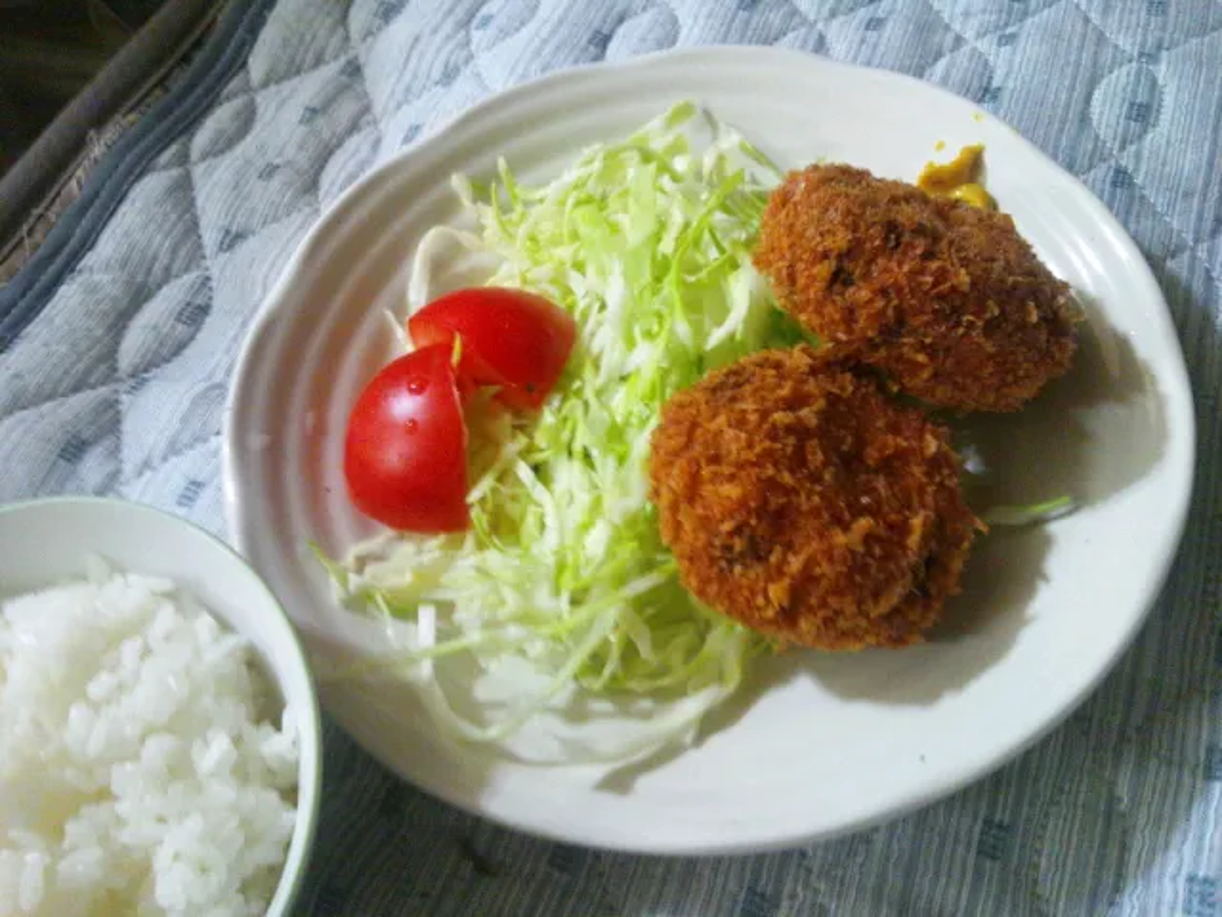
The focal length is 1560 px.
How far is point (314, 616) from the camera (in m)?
0.403
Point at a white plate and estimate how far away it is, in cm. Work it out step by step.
Pixel: (799, 698)
Endpoints: (241, 377), (1173, 553)
Span in the image = sqrt((1173 - 241)^2 + (553 - 377)^2) = 948 px
True span: about 24.5 cm
Depth = focal length * true span / span in the image = 1560 * 24.5 / 948 = 40.3 cm
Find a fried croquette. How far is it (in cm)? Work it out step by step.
Pixel: (810, 503)
Endpoints: (665, 407), (948, 595)
Span in the image = sqrt((948 - 665)^2 + (595 - 407)^2) = 340 px
True span: about 8.2 cm
Depth = focal length * true span / span in the image = 1560 * 8.2 / 340 = 37.6 cm
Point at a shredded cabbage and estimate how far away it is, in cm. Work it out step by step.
Pixel: (583, 459)
Endpoints: (514, 751), (674, 109)
Span in the image = sqrt((674 - 514)^2 + (751 - 109)^2) = 662 px
True span: about 18.1 cm
Depth = focal length * true span / span in the image = 1560 * 18.1 / 662 = 42.7 cm
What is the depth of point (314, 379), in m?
0.442
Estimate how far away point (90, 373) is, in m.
0.482
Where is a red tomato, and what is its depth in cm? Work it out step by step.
Pixel: (409, 446)
Endpoints: (409, 530), (413, 352)
Span in the image = sqrt((413 - 409)^2 + (530 - 352)^2) = 178 px
True span: about 4.8 cm
Depth = focal length * true span / span in the image = 1560 * 4.8 / 178 = 42.1 cm
